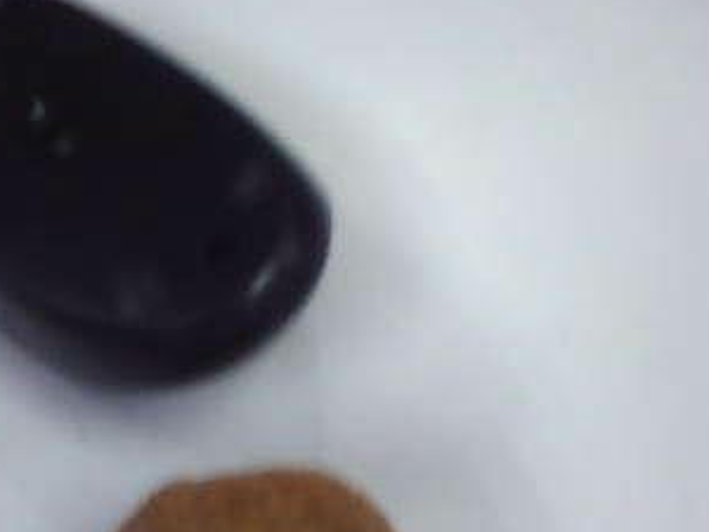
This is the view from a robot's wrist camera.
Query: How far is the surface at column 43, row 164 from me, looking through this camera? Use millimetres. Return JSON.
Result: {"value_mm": 184}
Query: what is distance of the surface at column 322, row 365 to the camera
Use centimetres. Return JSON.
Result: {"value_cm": 20.7}
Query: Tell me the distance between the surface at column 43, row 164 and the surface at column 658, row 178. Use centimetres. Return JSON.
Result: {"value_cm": 12.6}
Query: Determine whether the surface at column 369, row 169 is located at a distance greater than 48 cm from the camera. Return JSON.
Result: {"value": false}
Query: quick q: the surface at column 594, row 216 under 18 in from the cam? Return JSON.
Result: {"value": true}
